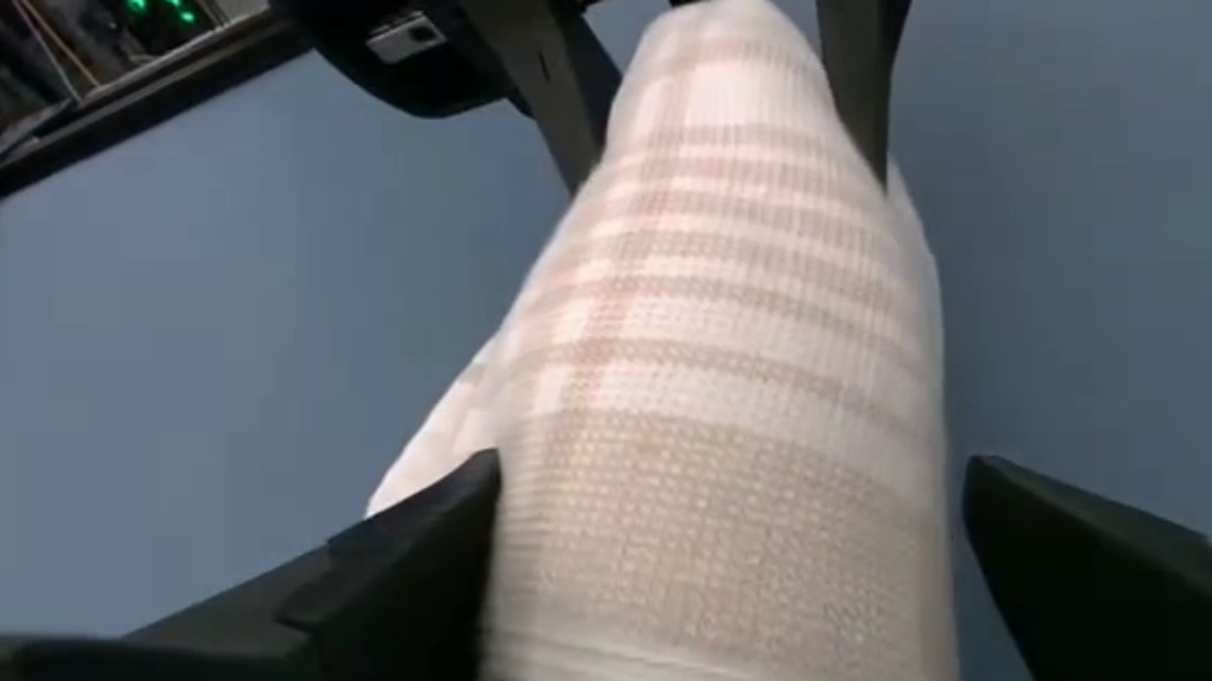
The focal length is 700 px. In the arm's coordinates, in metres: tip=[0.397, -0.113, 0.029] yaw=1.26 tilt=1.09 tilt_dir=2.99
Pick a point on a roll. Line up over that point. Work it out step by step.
Roll: at (731, 502)
Going straight down, the gripper lands at: (747, 501)
Offset right in the picture ≈ 0.002 m
Offset up in the picture ≈ -0.013 m
Picture right, in the arm's axes = (cos(yaw), sin(yaw)) = (cos(1.26), sin(1.26)) = (0.306, 0.952)
Picture up, in the arm's axes = (-sin(yaw), cos(yaw)) = (-0.952, 0.306)
Move = offset right * picture right + offset up * picture up = 0.002 * (0.306, 0.952) + (-0.013) * (-0.952, 0.306) = (0.013, -0.002) m
Goal = tip + move = (0.397, -0.113) + (0.013, -0.002) = (0.410, -0.115) m
Length of the move = sqrt(0.013^2 + (-0.002)^2) = 0.013 m
Lined up before moving (within 0.02 m)? 0.013 < 0.02, so yes
